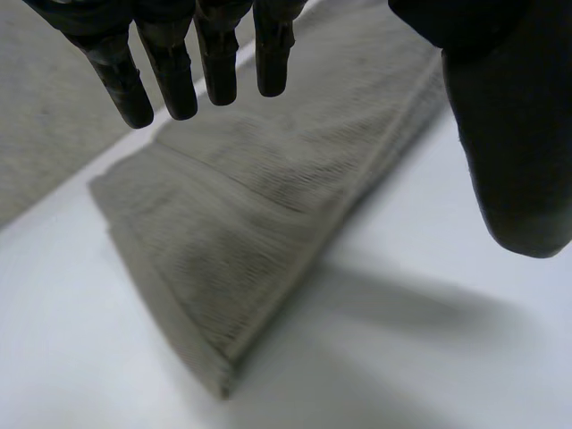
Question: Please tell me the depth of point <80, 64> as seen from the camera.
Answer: 56.4 cm

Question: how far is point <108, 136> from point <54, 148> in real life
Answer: 8.6 cm

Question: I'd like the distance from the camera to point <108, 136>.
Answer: 61.3 cm

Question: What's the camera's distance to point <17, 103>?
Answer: 52.4 cm

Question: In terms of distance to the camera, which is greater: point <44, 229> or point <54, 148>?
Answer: point <54, 148>

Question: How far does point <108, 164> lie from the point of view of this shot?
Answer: 55.7 cm

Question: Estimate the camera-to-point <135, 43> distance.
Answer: 60.8 cm

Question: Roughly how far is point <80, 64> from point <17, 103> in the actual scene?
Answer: 11.2 cm

